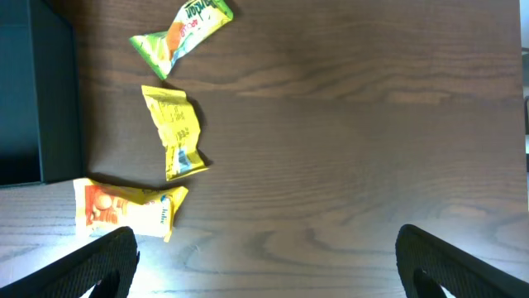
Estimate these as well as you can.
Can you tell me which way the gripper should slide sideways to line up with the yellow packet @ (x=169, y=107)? Left
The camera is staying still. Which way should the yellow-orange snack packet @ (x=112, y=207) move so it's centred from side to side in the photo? Right
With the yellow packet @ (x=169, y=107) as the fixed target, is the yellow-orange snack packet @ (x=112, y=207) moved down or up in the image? Up
